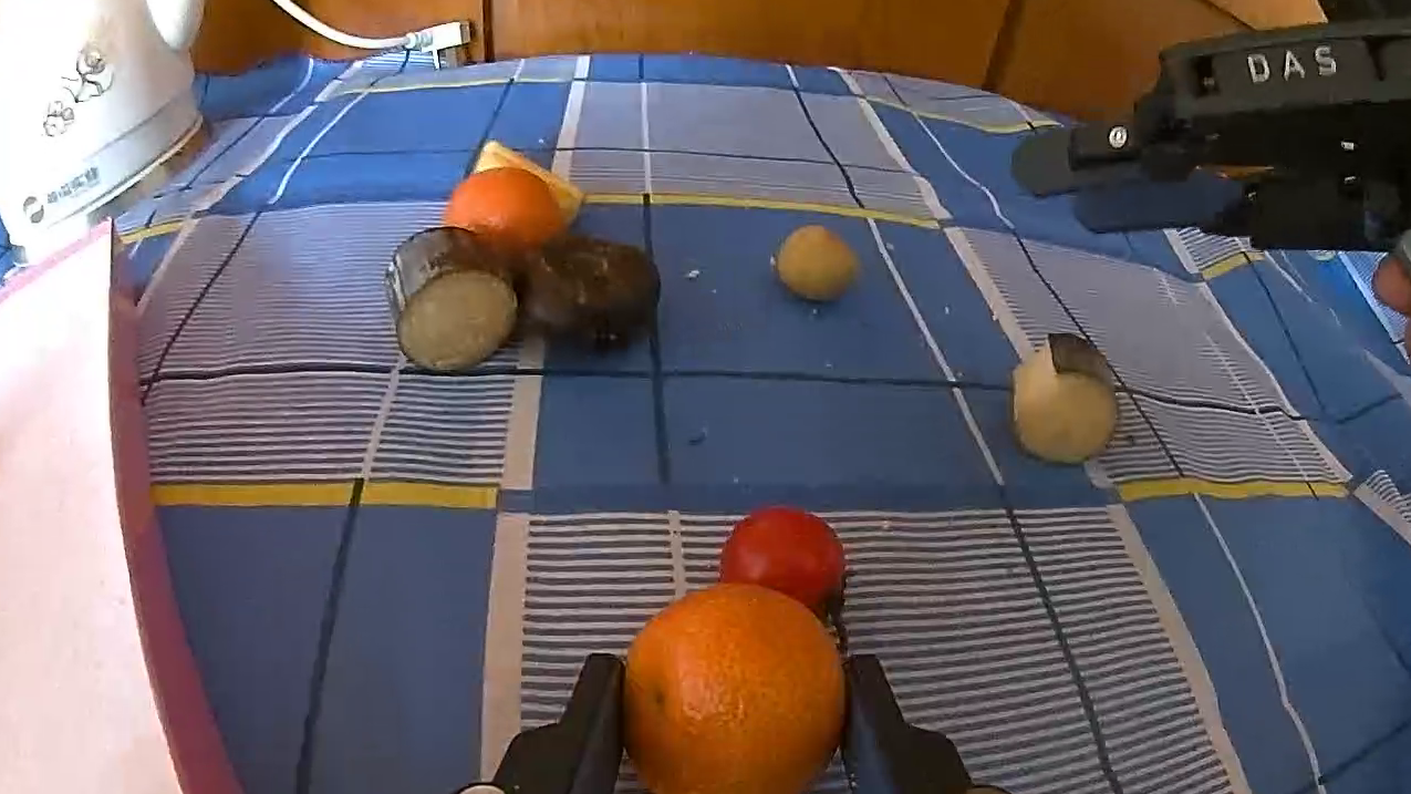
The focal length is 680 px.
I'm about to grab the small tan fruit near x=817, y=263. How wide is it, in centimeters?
roughly 2.8 cm
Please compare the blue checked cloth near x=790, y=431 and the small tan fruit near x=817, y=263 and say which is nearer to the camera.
the blue checked cloth
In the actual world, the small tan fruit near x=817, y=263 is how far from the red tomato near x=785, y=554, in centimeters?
roughly 12.3 cm
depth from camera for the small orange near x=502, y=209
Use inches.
roughly 7.5 in
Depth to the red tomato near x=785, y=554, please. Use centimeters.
roughly 13.4 cm
